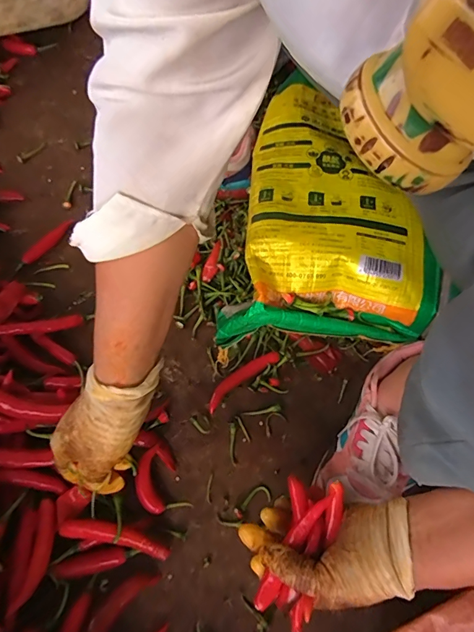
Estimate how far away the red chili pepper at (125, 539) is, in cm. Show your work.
Edges: (61, 524), (169, 550)
True size: about 10.9 cm
Size in pixels = sqrt((169 - 61)^2 + (550 - 524)^2) = 111 px
Focal length: about 420 px
Distance from the camera = focal length * true size / size in pixels = 420 * 10.9 / 111 = 41.2 cm
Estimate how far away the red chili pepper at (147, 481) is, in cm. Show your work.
Edges: (153, 446), (156, 515)
True size: about 7.4 cm
Size in pixels = sqrt((156 - 153)^2 + (515 - 446)^2) = 69 px
Distance from the camera = focal length * true size / size in pixels = 420 * 7.4 / 69 = 45.0 cm
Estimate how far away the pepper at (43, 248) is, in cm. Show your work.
Edges: (14, 271), (74, 223)
True size: about 10.5 cm
Size in pixels = sqrt((74 - 14)^2 + (271 - 223)^2) = 77 px
Distance from the camera = focal length * true size / size in pixels = 420 * 10.5 / 77 = 57.3 cm
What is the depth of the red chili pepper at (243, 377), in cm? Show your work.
Edges: (208, 408), (278, 352)
True size: about 10.9 cm
Size in pixels = sqrt((278 - 208)^2 + (408 - 352)^2) = 90 px
Distance from the camera = focal length * true size / size in pixels = 420 * 10.9 / 90 = 50.9 cm
